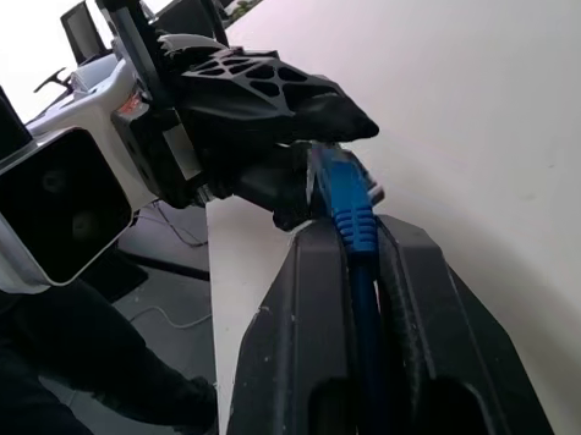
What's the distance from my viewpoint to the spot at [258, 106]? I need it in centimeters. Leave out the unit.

13

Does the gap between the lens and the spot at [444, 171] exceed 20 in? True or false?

false

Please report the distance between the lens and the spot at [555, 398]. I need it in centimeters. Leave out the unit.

15

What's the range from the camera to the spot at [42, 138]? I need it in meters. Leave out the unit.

0.16

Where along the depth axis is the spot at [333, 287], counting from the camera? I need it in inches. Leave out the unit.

3

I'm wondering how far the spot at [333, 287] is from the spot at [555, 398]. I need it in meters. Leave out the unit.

0.12

